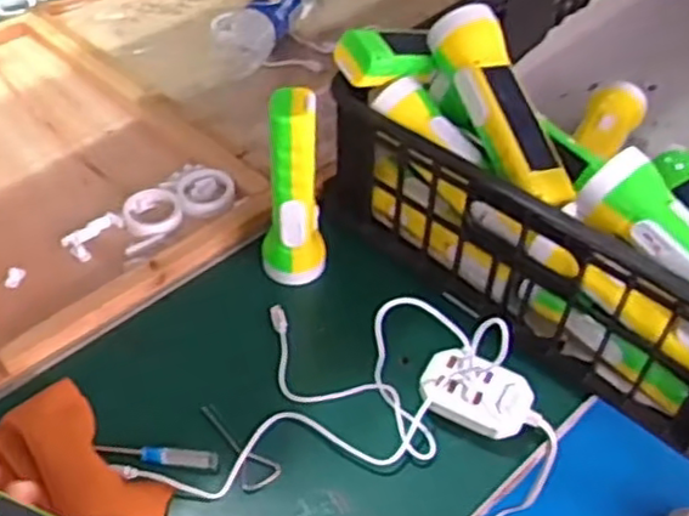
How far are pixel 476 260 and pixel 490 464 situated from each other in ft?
0.548

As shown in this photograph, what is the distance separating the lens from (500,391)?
1.869 ft

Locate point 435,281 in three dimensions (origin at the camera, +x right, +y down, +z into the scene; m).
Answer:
(0.075, 0.020, 0.675)

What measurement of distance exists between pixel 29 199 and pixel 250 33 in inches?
12.96

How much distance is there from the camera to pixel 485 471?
21.80 inches

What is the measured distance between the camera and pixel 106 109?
82.5cm

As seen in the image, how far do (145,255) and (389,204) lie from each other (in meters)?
0.216

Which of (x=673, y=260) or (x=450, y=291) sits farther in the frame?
(x=450, y=291)

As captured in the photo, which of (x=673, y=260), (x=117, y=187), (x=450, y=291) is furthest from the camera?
(x=117, y=187)

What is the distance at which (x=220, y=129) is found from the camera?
822 millimetres

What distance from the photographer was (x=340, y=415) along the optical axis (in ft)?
1.883

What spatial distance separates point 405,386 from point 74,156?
16.46 inches

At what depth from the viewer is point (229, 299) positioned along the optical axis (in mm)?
676

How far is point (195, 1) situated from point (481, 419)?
0.719 metres

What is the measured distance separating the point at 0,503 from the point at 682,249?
441 millimetres

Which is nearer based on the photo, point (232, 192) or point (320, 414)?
point (320, 414)

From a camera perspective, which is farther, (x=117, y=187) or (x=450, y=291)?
(x=117, y=187)

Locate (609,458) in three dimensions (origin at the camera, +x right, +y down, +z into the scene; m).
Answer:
(0.457, 0.352, 1.406)

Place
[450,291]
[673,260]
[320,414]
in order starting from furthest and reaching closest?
[450,291] → [320,414] → [673,260]

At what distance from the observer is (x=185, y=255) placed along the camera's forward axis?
0.665m

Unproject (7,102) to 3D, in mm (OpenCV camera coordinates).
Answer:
(-376, -173, 840)

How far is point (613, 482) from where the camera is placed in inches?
55.33

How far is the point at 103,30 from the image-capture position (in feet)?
3.185
